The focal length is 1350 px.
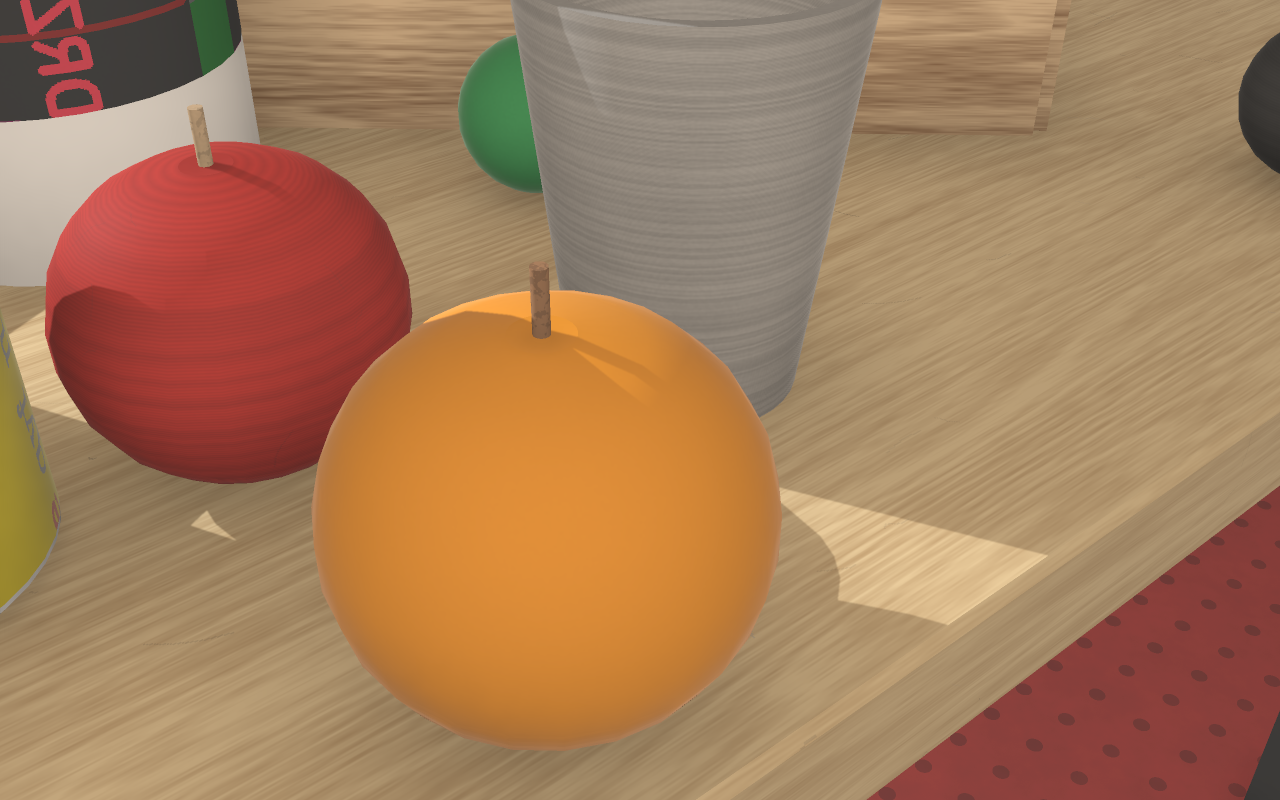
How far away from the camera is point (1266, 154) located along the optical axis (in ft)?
1.141

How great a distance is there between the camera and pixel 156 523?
24.0 centimetres

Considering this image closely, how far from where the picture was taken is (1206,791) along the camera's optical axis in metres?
1.322

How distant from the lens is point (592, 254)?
243 millimetres

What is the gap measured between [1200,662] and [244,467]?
56.49 inches

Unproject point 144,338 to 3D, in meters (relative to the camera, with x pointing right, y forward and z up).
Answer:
(-0.078, 0.213, 0.010)

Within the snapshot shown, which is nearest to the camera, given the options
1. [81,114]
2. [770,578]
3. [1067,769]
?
[770,578]

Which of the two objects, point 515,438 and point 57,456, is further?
point 57,456

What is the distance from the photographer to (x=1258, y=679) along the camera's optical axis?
1445 millimetres

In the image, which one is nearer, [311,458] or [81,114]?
[311,458]

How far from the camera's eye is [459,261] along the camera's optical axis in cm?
31.9

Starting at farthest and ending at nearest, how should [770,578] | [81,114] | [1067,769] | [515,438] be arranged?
[1067,769], [81,114], [770,578], [515,438]

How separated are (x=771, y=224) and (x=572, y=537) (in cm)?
9.2

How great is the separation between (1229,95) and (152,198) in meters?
0.323

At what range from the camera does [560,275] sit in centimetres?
26.0

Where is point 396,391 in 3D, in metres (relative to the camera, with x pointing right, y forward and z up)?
(-0.032, 0.175, 0.001)

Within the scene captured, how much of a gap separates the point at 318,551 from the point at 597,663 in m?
0.042

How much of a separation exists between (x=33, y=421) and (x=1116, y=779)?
1.302 meters

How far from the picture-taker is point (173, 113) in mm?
303

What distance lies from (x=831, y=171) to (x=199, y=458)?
12.0 centimetres

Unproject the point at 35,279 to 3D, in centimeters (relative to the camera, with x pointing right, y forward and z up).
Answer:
(-13.8, 30.7, 2.8)

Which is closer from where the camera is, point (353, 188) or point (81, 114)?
point (353, 188)

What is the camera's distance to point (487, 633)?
16.4 cm
